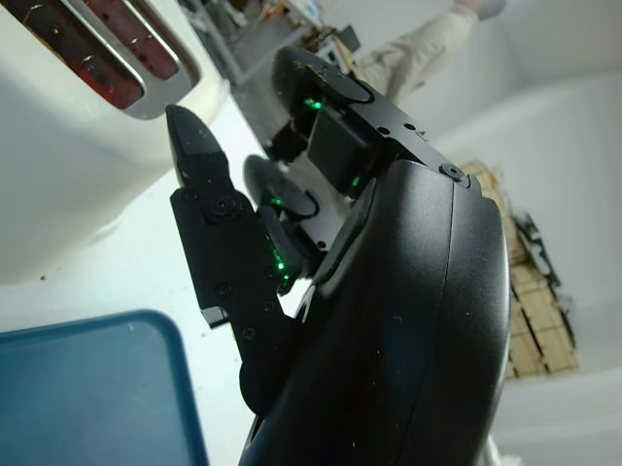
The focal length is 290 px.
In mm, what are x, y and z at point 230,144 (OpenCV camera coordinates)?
(-112, -133, 457)

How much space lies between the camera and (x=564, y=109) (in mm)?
2634

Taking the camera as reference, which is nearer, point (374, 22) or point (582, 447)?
point (582, 447)

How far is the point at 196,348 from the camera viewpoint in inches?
11.21

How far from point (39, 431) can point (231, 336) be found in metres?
0.18

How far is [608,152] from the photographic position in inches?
99.16

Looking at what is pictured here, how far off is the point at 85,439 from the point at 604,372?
359.9cm

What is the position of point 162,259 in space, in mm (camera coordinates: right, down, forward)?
(-138, 30, 290)

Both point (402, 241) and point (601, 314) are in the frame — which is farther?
point (601, 314)

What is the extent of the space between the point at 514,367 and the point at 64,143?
3360mm

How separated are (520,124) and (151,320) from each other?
3.53m

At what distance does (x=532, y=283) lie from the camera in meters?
2.38

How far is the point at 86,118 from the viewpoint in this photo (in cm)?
9.8

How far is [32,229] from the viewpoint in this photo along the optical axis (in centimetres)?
13.6

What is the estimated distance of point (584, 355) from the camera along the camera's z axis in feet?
8.02

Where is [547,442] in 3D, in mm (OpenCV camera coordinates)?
(2106, 1833, 2432)

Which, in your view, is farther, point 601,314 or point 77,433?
point 601,314

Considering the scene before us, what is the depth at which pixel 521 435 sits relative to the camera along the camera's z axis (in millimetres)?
2522

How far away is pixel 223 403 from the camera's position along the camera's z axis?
0.938ft

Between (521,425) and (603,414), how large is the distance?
0.64m

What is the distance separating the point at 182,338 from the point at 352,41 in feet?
12.37

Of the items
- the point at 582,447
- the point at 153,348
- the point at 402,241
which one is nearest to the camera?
the point at 402,241

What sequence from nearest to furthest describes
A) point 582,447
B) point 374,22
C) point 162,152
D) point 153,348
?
1. point 162,152
2. point 153,348
3. point 582,447
4. point 374,22
